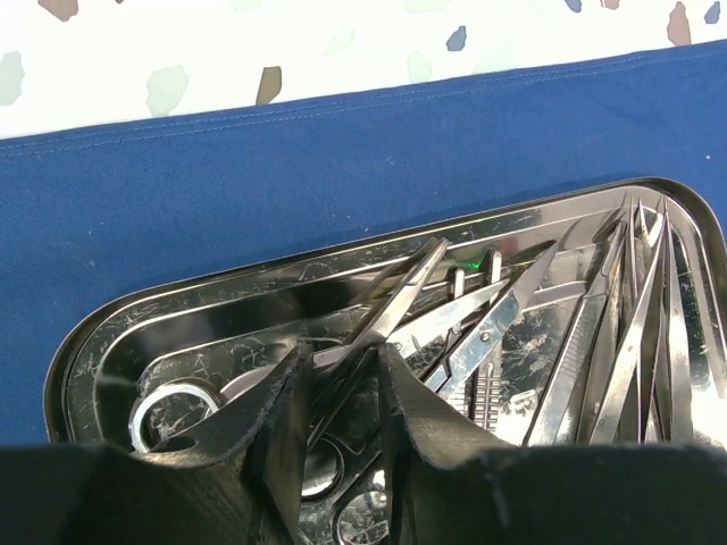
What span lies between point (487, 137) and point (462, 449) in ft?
0.421

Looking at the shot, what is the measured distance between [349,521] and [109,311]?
4.24 inches

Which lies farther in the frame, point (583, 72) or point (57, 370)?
point (583, 72)

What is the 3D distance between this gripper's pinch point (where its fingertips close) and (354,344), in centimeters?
0.6

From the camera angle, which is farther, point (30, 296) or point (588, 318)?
point (588, 318)

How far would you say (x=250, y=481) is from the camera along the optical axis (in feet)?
0.208

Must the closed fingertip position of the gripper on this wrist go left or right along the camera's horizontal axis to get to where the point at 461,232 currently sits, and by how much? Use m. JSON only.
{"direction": "right", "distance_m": 0.041}

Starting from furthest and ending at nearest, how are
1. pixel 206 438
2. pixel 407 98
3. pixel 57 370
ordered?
pixel 407 98 → pixel 57 370 → pixel 206 438

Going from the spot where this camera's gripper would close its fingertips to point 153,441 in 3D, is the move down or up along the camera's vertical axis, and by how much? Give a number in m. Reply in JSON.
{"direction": "down", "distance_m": 0.030}

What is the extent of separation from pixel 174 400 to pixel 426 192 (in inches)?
4.42

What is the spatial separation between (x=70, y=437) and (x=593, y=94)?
22.0 cm

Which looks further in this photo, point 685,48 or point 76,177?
point 685,48

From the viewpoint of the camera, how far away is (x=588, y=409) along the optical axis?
170mm

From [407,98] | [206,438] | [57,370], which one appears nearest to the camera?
[206,438]

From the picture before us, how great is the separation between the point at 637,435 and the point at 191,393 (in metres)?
0.165

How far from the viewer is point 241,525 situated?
5.9 centimetres

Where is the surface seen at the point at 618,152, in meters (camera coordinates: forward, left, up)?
(0.174, -0.098, 0.049)

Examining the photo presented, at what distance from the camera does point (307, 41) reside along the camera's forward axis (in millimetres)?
158

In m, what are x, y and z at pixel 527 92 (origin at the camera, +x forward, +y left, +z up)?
(0.167, -0.060, 0.070)

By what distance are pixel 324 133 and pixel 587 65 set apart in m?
0.108

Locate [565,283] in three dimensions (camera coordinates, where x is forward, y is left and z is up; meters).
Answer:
(0.170, -0.075, -0.003)

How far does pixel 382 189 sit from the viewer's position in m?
0.158

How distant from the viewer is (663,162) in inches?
7.00

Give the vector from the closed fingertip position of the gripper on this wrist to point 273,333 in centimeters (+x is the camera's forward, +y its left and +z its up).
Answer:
(0.3, 2.5, 0.5)

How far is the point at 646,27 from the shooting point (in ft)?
0.591

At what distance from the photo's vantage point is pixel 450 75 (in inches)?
6.61

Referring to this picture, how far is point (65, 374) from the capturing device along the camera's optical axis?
136 millimetres
